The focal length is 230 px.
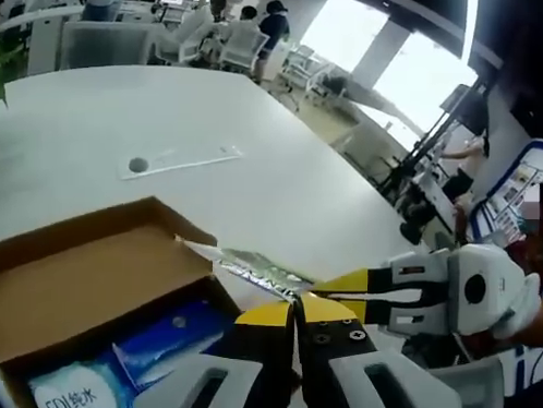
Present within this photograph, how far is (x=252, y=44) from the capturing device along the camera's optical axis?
2.429 m

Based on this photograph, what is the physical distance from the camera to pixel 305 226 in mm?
486

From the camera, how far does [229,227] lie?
15.65 inches

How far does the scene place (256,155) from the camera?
0.590 m

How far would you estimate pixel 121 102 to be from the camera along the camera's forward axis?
48.6cm

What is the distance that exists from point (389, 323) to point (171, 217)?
0.892 feet

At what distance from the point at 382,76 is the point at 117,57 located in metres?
4.830

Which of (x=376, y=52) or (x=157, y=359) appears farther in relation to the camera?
(x=376, y=52)

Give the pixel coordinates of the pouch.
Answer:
(248, 266)

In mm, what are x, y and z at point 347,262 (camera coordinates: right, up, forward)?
(159, -125, 463)

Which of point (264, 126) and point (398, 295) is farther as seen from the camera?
point (264, 126)

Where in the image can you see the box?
(73,271)

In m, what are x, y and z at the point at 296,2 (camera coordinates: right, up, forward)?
(0.495, 5.141, 4.234)

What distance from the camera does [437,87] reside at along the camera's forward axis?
3301 millimetres

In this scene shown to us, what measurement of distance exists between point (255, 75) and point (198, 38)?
1260mm

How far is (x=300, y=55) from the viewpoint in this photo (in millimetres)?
3793

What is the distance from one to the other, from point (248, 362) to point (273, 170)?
0.533 metres

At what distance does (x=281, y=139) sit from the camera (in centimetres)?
71.7

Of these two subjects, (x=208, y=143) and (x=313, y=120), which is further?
(x=313, y=120)
